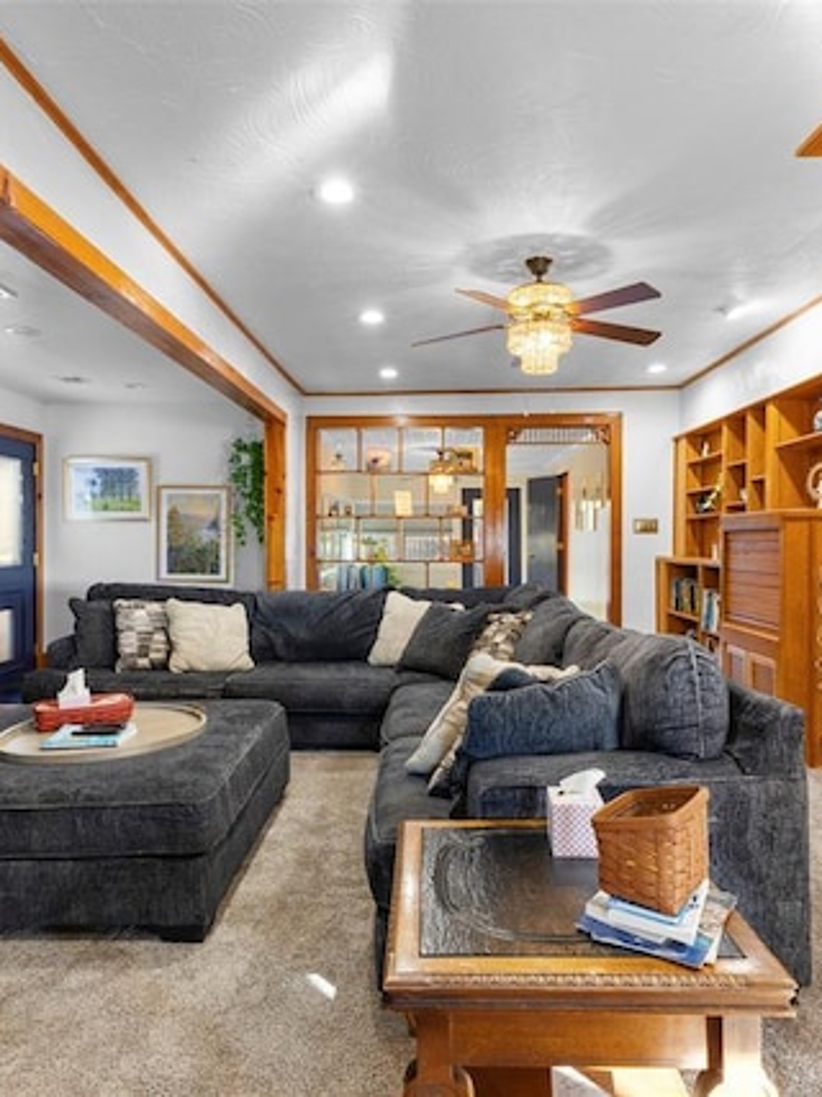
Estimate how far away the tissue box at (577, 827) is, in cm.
154.1
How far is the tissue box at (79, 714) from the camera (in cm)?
287.7
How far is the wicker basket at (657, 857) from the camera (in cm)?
123.7
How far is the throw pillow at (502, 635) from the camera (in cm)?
401.6
